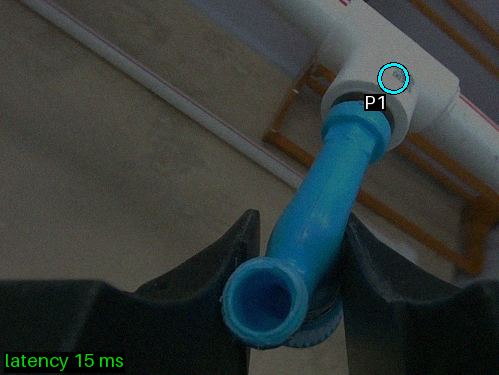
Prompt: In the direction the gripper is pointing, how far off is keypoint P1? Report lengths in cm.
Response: 4.1 centimetres more.

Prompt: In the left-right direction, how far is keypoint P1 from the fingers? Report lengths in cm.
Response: About 3.8 centimetres right.

